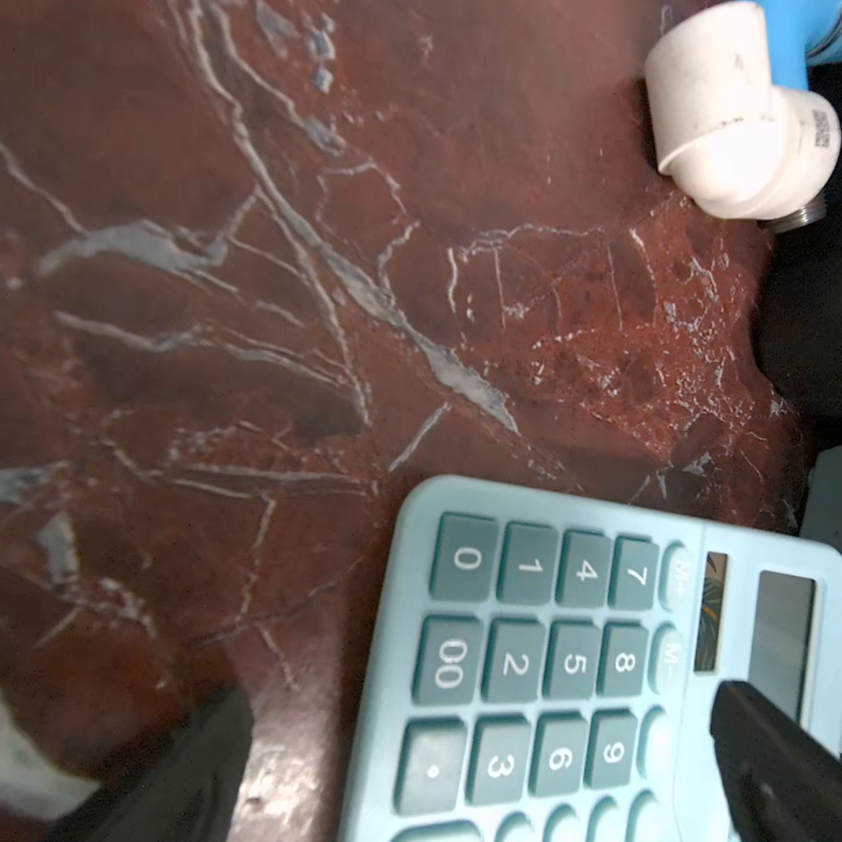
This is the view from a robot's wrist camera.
To line up with the white pipe fitting at (748, 139), the gripper must shift right.
The gap from the gripper tips to the teal calculator at (570, 620) is around 4 cm.
The white pipe fitting at (748, 139) lies ahead of the gripper tips, along the gripper axis, by 10 cm.
